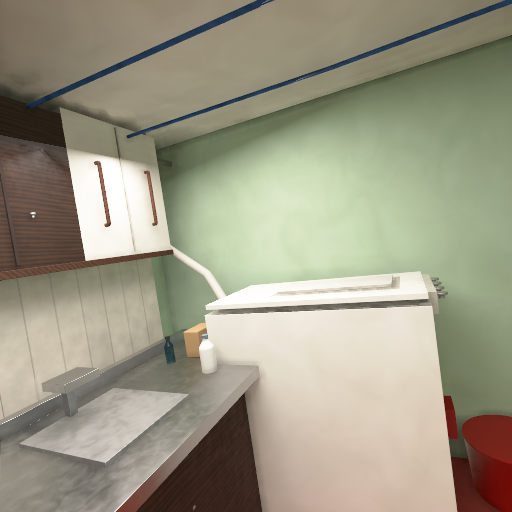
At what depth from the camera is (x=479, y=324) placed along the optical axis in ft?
7.03

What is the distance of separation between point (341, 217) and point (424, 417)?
1.39 metres

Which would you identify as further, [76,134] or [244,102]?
[244,102]

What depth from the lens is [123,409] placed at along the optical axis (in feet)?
5.06

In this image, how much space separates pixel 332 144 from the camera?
2.41 m

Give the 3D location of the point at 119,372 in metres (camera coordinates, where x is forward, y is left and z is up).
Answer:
(2.061, 0.869, -0.741)

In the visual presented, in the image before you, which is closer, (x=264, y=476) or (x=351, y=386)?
(x=351, y=386)

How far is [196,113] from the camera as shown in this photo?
2.15 meters

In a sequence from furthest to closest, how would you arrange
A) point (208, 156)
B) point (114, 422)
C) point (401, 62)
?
point (208, 156) > point (401, 62) > point (114, 422)

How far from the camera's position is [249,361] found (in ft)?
6.26

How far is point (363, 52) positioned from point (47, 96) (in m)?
1.75

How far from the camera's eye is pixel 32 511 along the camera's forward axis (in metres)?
0.99

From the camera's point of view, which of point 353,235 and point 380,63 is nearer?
point 380,63

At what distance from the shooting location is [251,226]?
108.13 inches

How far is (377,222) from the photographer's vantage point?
233.5 centimetres

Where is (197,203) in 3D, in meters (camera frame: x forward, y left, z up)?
(2.943, 0.532, 0.477)

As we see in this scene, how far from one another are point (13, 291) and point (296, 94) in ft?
7.15

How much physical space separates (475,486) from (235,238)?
234.2cm

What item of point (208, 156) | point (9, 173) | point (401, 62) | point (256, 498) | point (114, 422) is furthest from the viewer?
point (208, 156)

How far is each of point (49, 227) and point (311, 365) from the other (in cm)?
161.8

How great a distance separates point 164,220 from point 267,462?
6.128 feet

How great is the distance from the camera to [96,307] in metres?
2.26

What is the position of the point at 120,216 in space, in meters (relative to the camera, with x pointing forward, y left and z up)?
(2.236, 0.935, 0.273)
